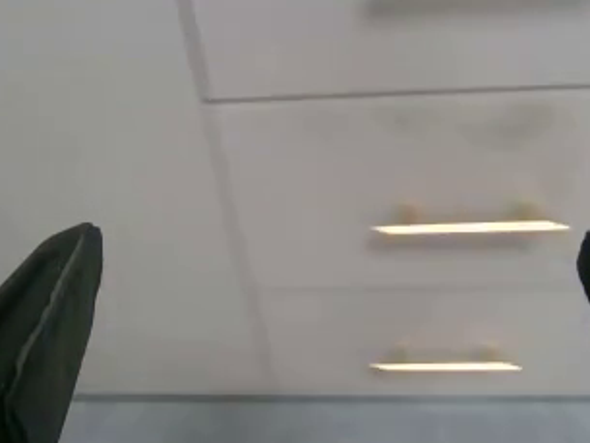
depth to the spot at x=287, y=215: 57 cm
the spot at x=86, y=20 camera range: 44 cm
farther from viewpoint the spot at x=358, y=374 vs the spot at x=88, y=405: The spot at x=88, y=405
